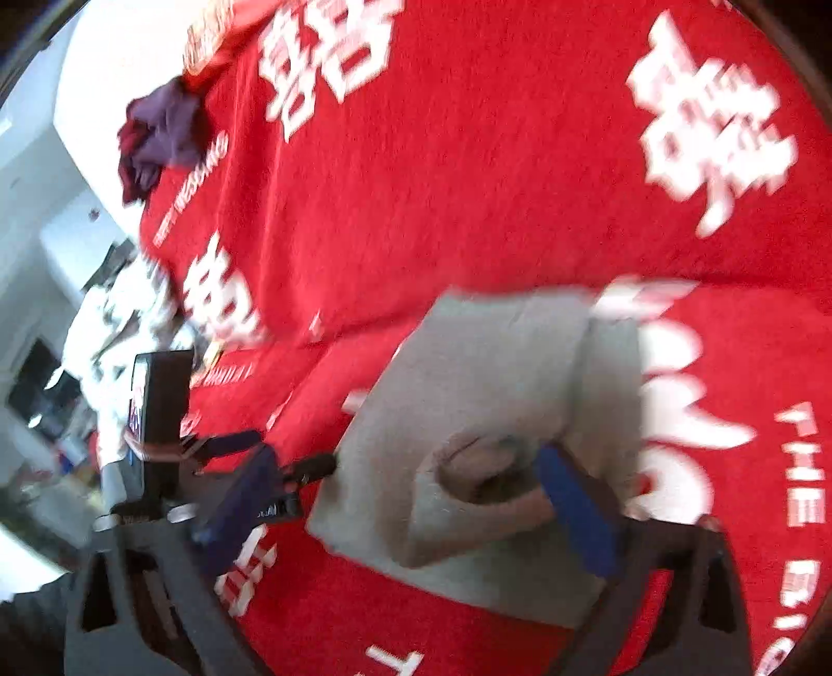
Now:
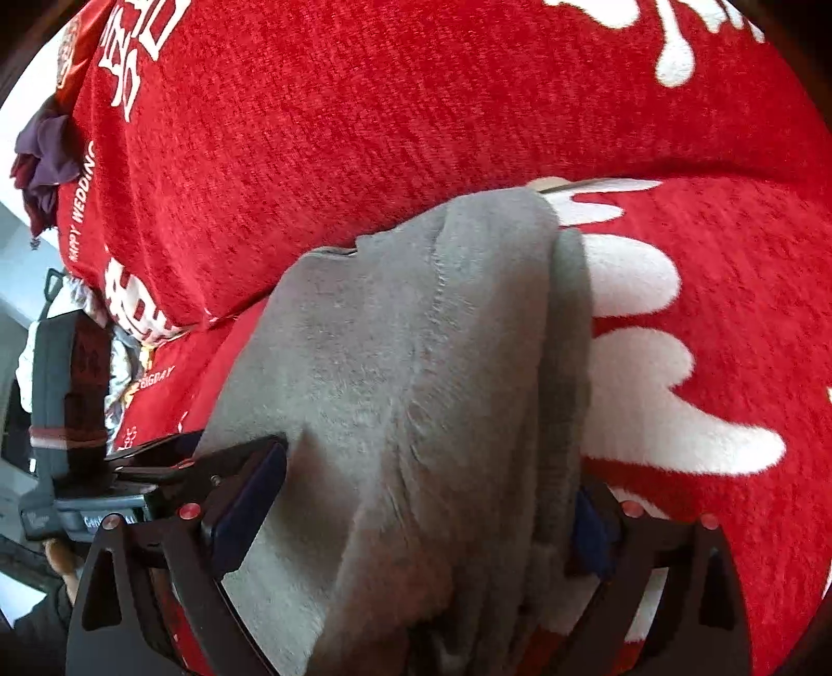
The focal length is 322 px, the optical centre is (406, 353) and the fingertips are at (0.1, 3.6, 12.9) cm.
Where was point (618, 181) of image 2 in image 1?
[668, 285]
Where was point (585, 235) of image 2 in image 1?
[643, 320]
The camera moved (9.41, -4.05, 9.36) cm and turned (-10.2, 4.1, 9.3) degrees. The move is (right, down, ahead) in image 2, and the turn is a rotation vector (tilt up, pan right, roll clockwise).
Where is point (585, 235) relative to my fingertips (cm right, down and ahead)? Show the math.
Same point in image 1: (643, 320)
Lens distortion: too large to triangulate
Depth ≈ 16.4 cm
Right of the camera ≈ 10.8 cm
Down from the camera ≈ -7.1 cm
From the fingertips = (right, down, depth) − fingertips = (10.8, -7.1, 16.4) − (0.1, 3.6, 12.9) = (10.7, -10.7, 3.5) cm
Between the fingers? no
